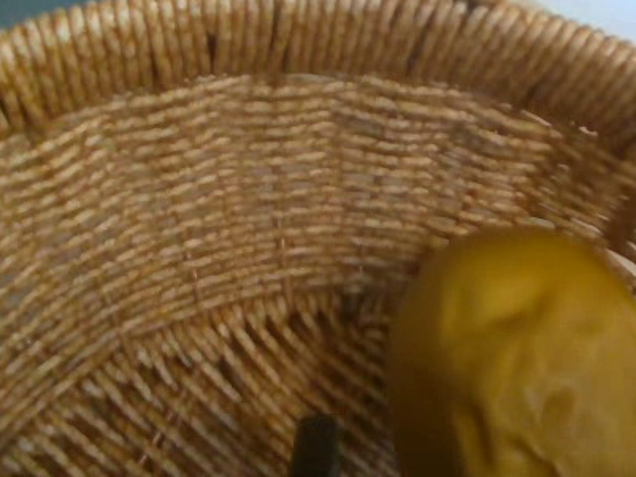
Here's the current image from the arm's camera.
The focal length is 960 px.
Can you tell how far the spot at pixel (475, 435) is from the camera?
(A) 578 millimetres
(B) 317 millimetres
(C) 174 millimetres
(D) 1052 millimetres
C
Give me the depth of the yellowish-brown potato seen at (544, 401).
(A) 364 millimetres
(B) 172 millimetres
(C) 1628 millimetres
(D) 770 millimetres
B
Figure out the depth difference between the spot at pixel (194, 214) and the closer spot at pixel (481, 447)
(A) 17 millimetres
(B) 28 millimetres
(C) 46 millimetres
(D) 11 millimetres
C
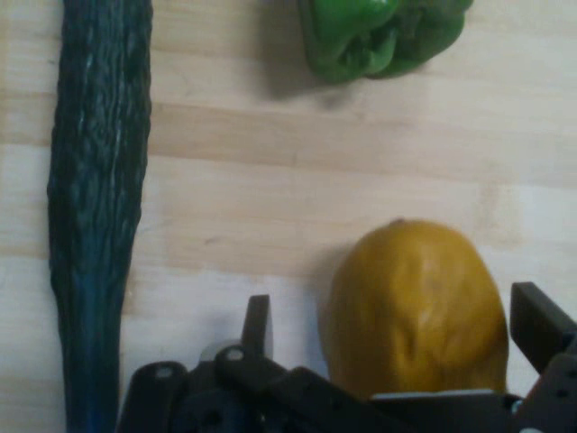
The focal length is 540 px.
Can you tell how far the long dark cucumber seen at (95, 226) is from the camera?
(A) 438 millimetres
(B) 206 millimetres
B
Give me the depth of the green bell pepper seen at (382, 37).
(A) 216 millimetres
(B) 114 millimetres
A
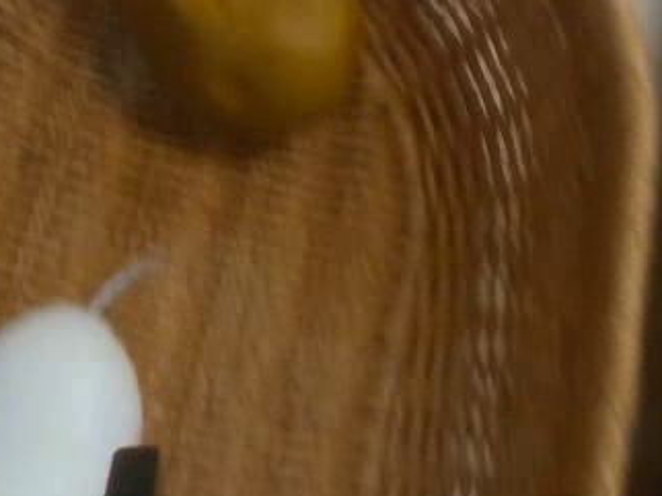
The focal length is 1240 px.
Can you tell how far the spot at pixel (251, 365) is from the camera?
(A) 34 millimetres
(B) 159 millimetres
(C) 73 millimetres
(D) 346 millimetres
D
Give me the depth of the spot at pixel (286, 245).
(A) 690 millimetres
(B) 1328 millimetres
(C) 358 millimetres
C
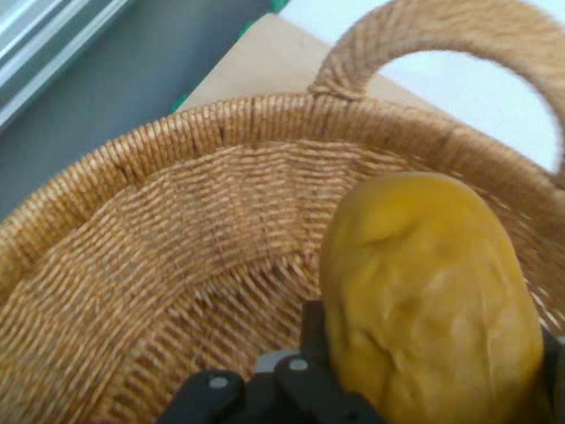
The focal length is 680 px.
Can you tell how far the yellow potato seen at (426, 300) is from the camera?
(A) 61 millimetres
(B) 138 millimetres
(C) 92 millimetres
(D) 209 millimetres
B
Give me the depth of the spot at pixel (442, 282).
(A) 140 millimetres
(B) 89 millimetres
A
